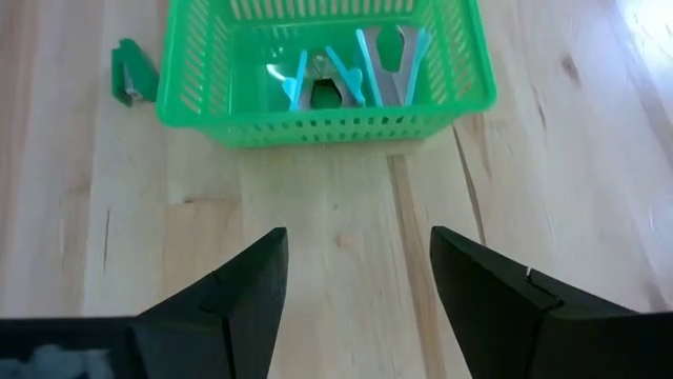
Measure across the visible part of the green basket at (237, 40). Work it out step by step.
True size ≈ 15.0 cm
Edge pixels: (162, 73), (491, 73)
Size in pixels = 491 − 162 = 329 px
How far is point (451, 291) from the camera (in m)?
0.091
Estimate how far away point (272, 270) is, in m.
0.084
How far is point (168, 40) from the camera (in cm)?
16.4
